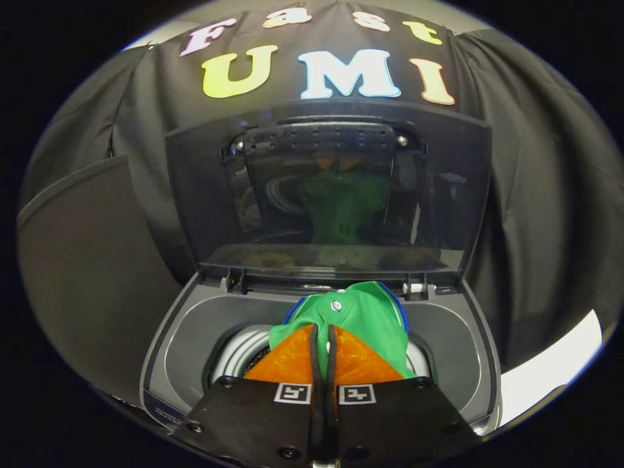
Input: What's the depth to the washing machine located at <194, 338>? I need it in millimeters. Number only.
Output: 196
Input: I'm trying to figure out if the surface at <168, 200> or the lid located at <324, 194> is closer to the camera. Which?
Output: lid located at <324, 194>
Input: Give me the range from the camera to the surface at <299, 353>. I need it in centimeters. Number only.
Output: 9.6
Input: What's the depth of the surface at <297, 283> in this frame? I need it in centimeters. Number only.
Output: 25.1
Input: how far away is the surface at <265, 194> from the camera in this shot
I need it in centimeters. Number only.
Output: 19.8
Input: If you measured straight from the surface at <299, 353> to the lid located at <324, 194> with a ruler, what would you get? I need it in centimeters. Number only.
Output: 14.8
